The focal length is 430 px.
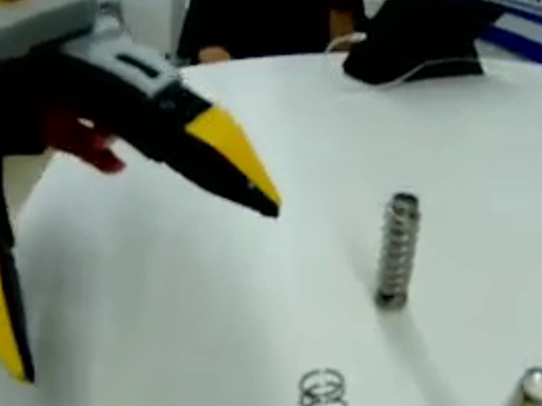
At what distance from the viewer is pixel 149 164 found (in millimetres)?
353

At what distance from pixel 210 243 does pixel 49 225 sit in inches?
5.31

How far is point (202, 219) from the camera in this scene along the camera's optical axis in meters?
0.27

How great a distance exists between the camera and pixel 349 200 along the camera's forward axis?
0.915 feet

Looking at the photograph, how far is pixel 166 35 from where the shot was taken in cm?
429.3

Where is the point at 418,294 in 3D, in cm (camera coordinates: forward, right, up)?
(20.1, 7.3, -4.5)

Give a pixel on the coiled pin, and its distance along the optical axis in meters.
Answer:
(394,249), 0.177 meters

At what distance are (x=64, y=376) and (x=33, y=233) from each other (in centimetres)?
14.5

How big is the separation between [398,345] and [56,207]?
0.891ft

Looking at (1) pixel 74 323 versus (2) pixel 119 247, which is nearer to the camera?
(1) pixel 74 323

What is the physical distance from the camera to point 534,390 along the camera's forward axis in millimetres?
89

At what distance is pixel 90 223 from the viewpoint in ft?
0.93

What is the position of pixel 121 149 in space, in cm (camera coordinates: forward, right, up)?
(38.6, -14.1, 5.4)

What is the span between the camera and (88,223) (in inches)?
11.14

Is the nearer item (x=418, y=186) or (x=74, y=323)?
(x=74, y=323)

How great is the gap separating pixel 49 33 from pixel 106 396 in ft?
0.53

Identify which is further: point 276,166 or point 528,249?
point 276,166

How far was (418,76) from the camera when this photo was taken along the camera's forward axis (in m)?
0.54
